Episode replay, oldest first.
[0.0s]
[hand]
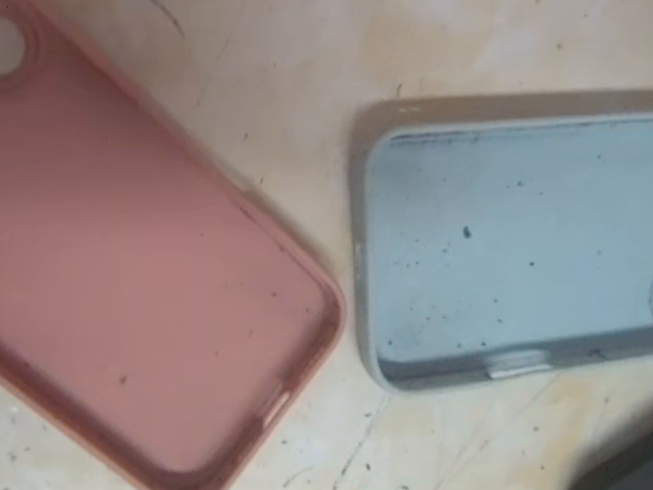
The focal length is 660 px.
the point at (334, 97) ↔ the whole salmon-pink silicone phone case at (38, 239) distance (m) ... 0.09
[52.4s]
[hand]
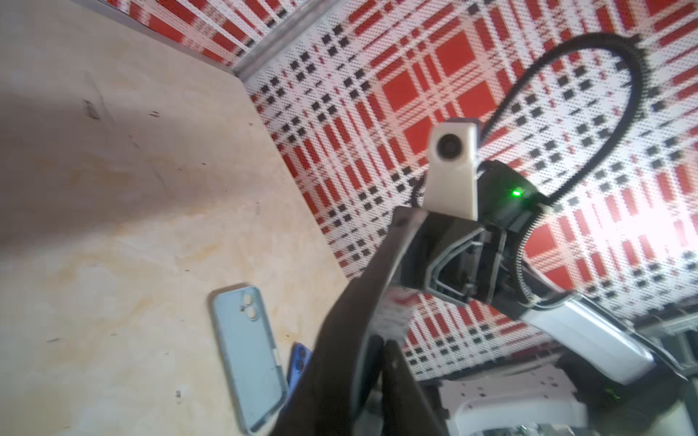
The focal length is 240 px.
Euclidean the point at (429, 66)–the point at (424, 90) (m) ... 0.05
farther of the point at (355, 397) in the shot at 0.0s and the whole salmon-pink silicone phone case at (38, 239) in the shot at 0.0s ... point at (355, 397) in the shot at 0.0s
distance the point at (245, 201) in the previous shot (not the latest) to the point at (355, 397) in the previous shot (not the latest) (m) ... 0.07
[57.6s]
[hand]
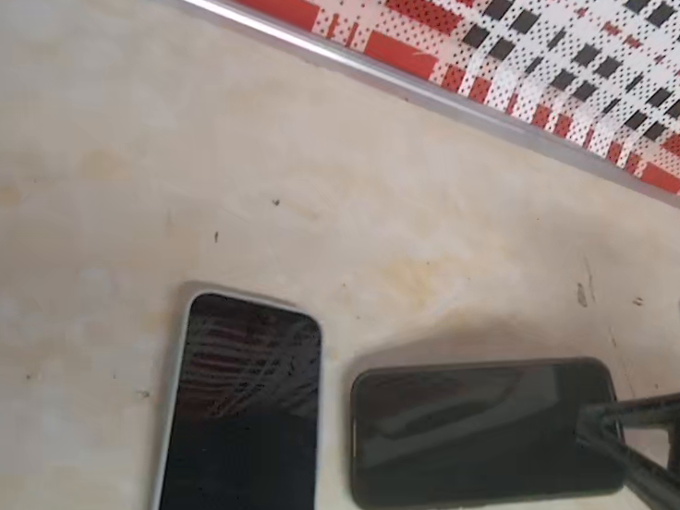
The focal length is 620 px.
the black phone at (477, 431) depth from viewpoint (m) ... 0.37
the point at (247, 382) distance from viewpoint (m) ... 0.33
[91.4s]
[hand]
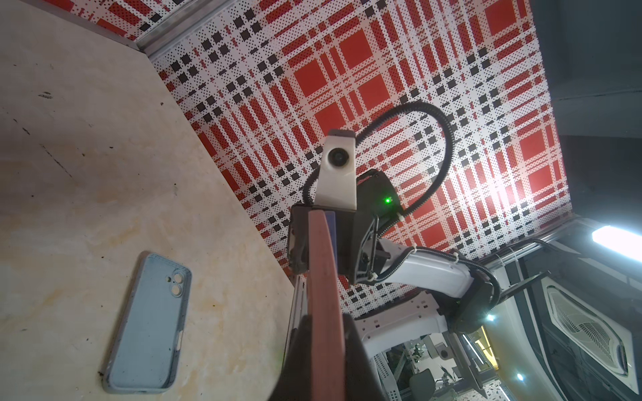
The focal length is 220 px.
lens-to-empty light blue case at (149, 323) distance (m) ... 0.28
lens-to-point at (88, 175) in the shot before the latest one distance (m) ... 0.36
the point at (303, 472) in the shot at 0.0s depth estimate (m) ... 0.20
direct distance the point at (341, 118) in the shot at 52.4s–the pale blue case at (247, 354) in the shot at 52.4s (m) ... 0.53
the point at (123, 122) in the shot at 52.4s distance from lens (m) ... 0.29
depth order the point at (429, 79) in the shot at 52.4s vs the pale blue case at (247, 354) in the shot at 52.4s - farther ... point at (429, 79) in the shot at 52.4s
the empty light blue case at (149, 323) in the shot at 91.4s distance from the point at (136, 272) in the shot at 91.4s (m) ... 0.06
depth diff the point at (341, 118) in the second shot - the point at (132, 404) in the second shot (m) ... 0.45
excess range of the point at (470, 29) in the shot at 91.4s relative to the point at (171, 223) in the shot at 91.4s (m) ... 0.22
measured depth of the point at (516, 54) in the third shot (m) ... 0.57
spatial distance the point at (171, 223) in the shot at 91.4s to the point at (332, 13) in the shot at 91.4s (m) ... 0.59
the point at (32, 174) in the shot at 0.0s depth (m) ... 0.17
